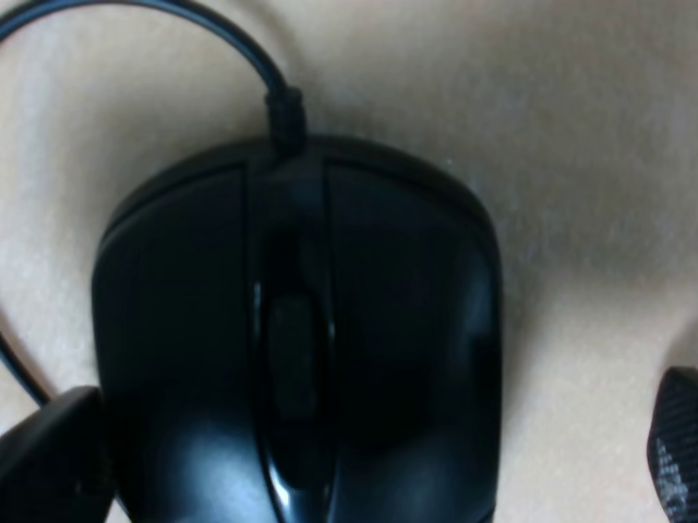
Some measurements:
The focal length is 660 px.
The lateral shift required before the jaws line up with the mouse at (297, 309) is 1.2 centimeters left.
From the wrist cam's viewpoint, getting the tool on the mouse at (297, 309) means going up.
